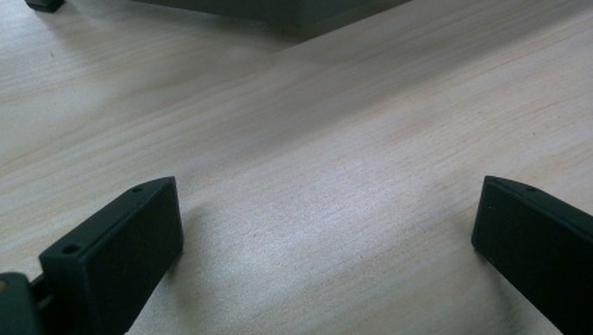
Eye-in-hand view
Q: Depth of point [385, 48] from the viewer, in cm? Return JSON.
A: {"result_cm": 11.7}
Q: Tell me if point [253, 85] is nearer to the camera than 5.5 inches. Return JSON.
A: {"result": true}
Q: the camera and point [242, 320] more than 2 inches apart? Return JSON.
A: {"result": true}
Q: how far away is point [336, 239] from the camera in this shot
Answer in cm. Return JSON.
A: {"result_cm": 8.3}
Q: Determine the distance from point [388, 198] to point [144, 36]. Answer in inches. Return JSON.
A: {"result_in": 4.3}
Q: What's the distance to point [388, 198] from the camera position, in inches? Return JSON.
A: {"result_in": 3.5}
